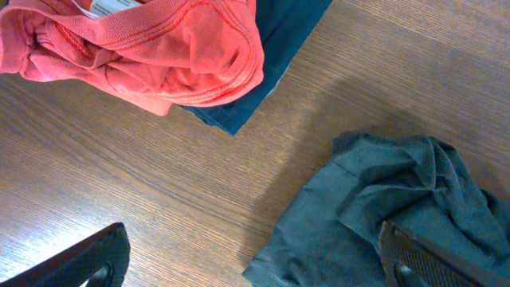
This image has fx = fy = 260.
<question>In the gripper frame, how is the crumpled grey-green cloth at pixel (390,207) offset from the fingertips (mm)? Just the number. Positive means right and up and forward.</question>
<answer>+135, -96, +131</answer>
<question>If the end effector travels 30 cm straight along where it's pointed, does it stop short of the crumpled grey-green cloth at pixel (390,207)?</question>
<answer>no</answer>
